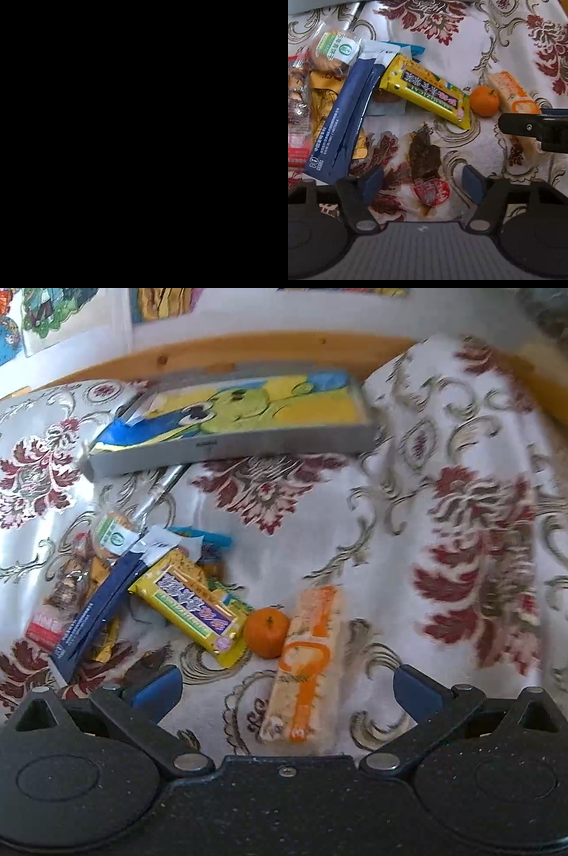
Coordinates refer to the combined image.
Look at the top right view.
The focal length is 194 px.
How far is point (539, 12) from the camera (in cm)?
26.3
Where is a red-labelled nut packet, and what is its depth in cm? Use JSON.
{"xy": [289, 123], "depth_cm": 15.8}
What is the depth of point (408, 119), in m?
0.208
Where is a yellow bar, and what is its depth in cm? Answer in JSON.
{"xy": [427, 92], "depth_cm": 20.0}
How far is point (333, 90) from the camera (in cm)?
18.1
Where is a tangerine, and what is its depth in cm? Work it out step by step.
Position in the image: (484, 101)
Endpoints: (484, 85), (484, 117)
Size in pixels = 117 - 85 = 32 px
Actual size ≈ 3.7 cm
Depth = focal length · actual size / size in pixels = 194 · 3.7 / 32 = 22.4 cm
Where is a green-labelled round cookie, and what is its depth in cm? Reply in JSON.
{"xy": [333, 51], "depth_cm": 17.7}
